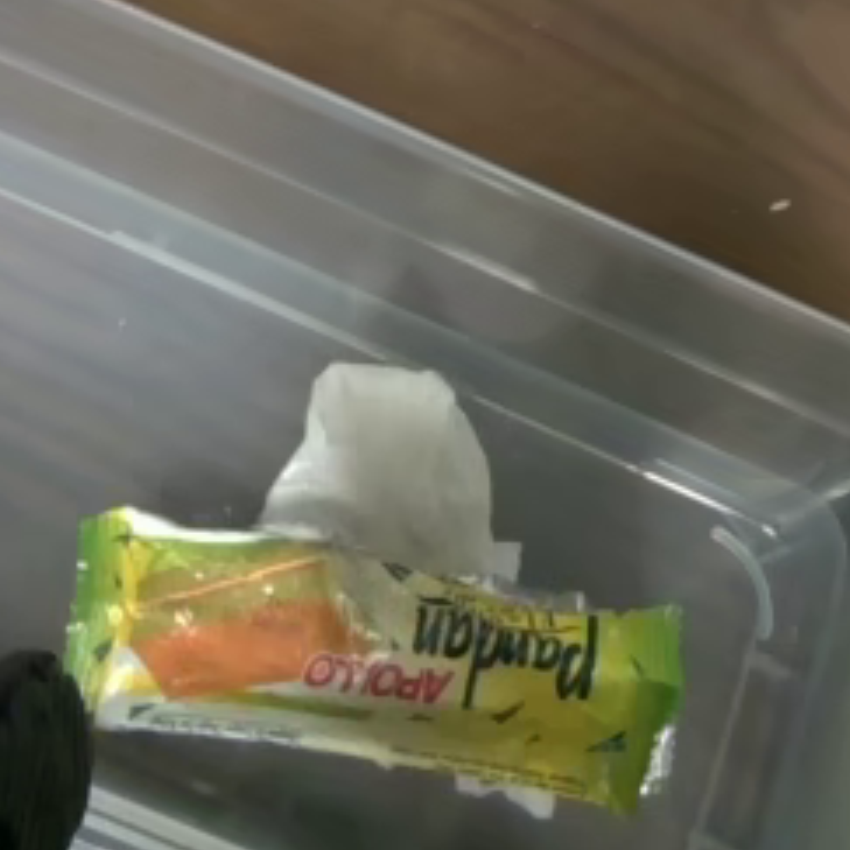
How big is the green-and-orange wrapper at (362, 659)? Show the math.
Real span: about 13.0 cm
Opposite edges: (75, 611), (675, 713)
Span in the image = sqrt((675 - 75)^2 + (713 - 611)^2) = 609 px
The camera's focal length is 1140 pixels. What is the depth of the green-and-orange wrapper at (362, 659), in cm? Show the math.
Depth = focal length * real span / span in the image = 1140 * 13.0 / 609 = 24.3 cm
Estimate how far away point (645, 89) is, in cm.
37.1
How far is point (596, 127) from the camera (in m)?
0.361
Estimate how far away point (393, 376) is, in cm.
27.4
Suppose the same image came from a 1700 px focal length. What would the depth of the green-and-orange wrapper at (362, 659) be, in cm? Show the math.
Depth = focal length * real span / span in the image = 1700 * 13.0 / 609 = 36.3 cm
